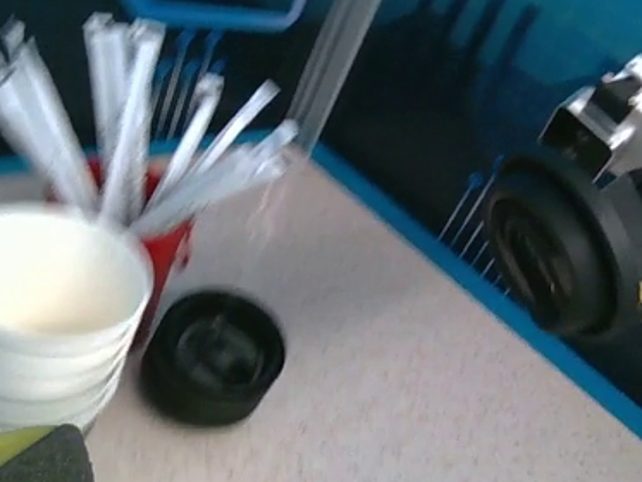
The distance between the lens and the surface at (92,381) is 0.315 m.
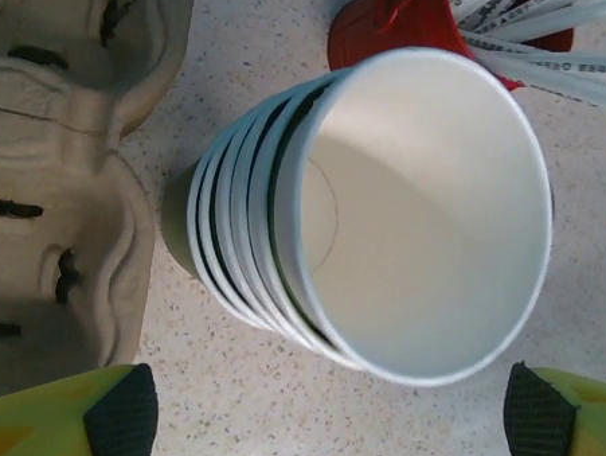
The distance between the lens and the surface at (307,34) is 0.334 m.
